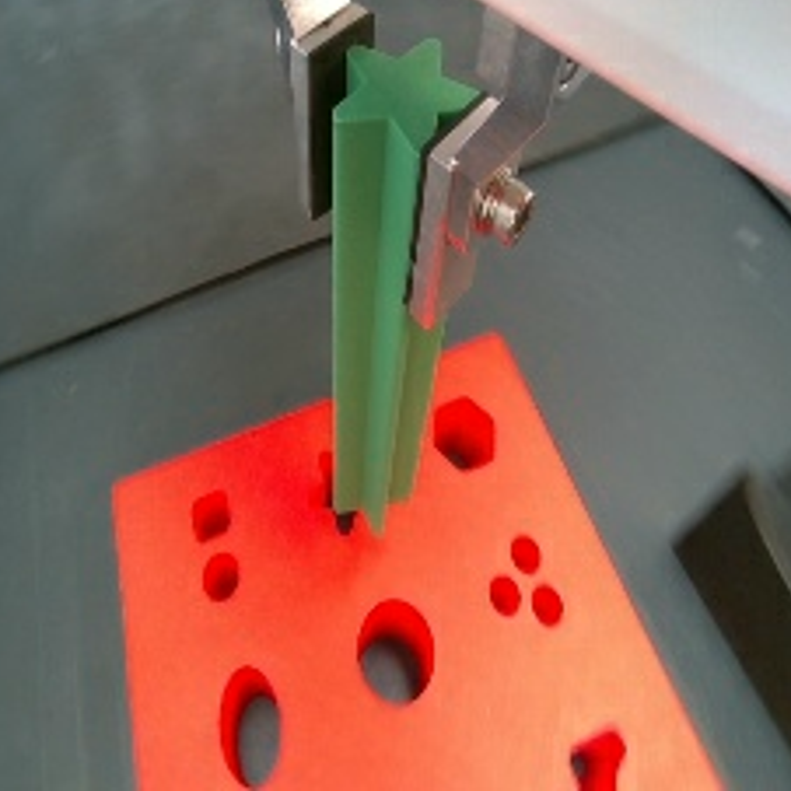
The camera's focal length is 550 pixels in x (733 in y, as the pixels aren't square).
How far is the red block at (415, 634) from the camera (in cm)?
24.7
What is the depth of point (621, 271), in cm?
42.2
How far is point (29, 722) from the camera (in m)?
0.280
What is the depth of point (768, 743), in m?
0.278
